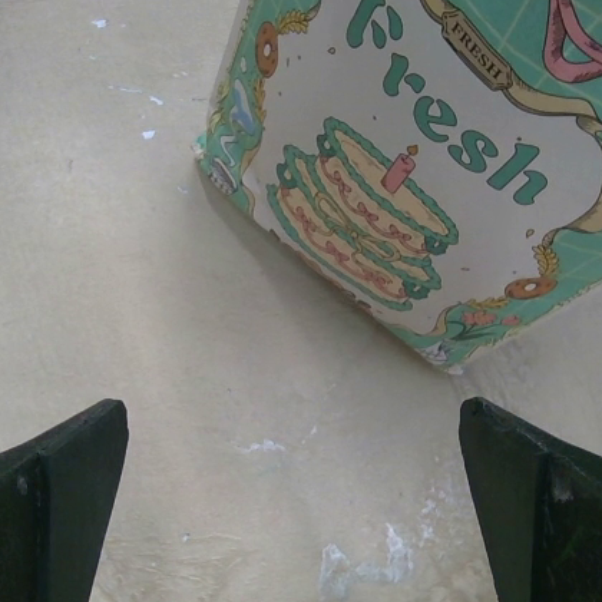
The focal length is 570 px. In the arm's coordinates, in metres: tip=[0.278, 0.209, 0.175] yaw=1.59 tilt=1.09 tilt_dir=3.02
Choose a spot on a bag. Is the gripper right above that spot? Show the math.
Bag: at (466, 159)
Spot straight below the gripper: (214, 430)
Gap right in the image ≈ 0.063 m
Gap up in the image ≈ 0.086 m
Image right, in the arm's axes = (cos(yaw), sin(yaw)) = (cos(1.59), sin(1.59)) = (-0.019, 1.000)
Image up, in the arm's axes = (-sin(yaw), cos(yaw)) = (-1.000, -0.019)
Move = gap right · image right + gap up · image up = 0.063 · (-0.019, 1.000) + 0.086 · (-1.000, -0.019) = (-0.087, 0.061) m
New position = tip + move = (0.278, 0.209) + (-0.087, 0.061) = (0.191, 0.270) m
Distance to move = √((-0.087)² + 0.061²) = 0.106 m
Lined up (within 0.02 m)? 0.106 ≥ 0.02, so no
